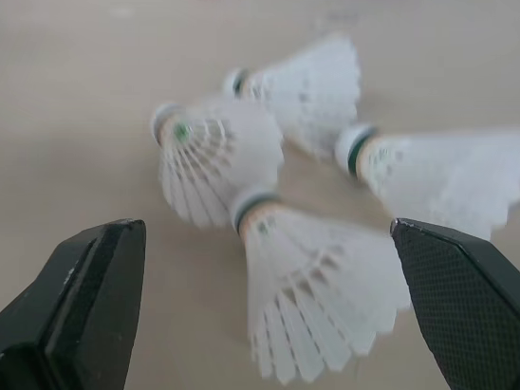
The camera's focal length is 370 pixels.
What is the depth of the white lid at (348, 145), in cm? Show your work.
Real span ~ 2.3 cm
Edges: (338, 163), (362, 123)
Span in the image = sqrt((362 - 338)**2 + (163 - 123)**2) = 47 px
Depth = focal length * real span / span in the image = 370 * 2.3 / 47 = 18.1 cm
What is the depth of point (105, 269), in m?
0.07
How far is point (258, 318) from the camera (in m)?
0.12
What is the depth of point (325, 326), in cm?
11.4
